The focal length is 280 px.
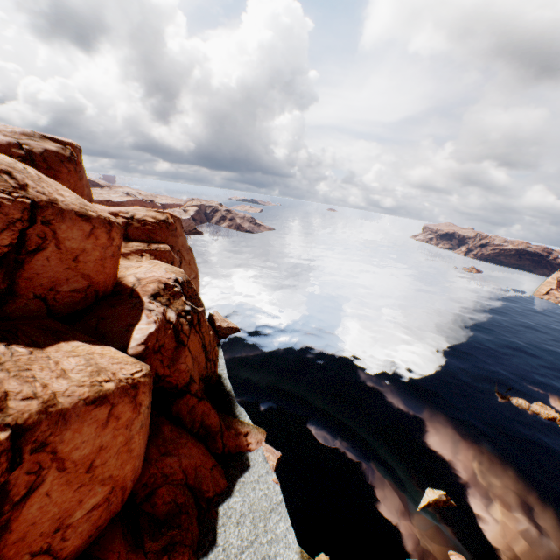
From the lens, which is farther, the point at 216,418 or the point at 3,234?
the point at 216,418

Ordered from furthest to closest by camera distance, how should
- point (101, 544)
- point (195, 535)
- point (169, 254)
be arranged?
point (169, 254), point (195, 535), point (101, 544)

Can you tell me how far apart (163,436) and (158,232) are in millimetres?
31855

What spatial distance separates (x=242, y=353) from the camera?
46.1m

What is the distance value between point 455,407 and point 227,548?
119ft

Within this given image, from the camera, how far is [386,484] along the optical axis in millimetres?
28750

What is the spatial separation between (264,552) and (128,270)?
2951cm

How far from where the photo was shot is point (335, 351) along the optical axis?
167 ft

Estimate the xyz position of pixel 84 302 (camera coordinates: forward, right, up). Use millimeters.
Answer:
(25516, -17821, -2033)

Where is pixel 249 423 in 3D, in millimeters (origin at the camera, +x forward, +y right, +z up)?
(33344, -3595, -17037)

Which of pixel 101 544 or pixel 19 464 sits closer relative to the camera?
pixel 19 464

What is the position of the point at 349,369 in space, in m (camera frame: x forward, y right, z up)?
(46.38, 11.52, -14.85)

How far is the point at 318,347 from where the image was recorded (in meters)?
51.2

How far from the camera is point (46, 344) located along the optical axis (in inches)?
683

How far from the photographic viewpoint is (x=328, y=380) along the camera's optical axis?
4303cm

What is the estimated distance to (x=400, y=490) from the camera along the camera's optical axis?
1116 inches

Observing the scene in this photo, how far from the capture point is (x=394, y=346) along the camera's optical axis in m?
55.9

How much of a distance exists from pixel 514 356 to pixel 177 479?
225 ft

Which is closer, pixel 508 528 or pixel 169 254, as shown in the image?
pixel 508 528

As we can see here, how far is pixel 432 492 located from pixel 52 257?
41166mm

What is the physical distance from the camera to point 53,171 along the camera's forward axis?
27.2 meters

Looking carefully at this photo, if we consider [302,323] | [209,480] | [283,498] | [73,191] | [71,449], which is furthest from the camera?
[302,323]

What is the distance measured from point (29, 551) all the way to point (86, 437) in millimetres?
5335
